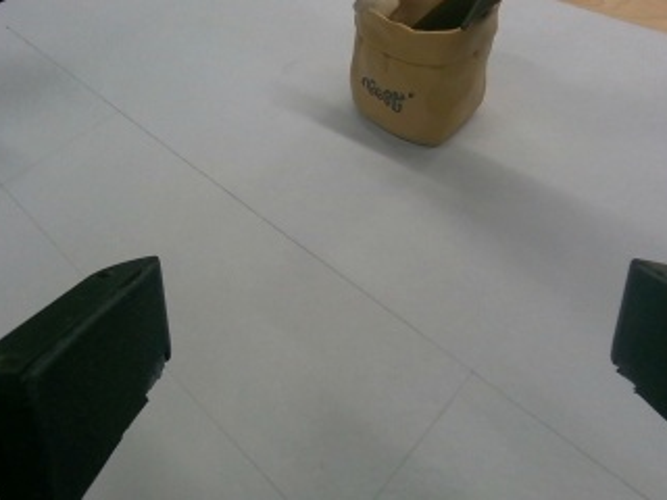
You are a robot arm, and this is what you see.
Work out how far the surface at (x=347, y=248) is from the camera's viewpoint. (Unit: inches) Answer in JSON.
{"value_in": 10}
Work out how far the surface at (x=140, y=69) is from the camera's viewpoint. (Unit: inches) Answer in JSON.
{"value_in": 14}
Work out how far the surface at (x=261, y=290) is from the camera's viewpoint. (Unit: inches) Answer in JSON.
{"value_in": 9}
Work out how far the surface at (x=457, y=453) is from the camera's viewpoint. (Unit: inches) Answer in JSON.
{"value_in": 7}
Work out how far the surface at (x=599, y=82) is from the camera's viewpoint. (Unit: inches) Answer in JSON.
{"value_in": 12}
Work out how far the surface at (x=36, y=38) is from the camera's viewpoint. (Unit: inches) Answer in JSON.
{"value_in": 16}
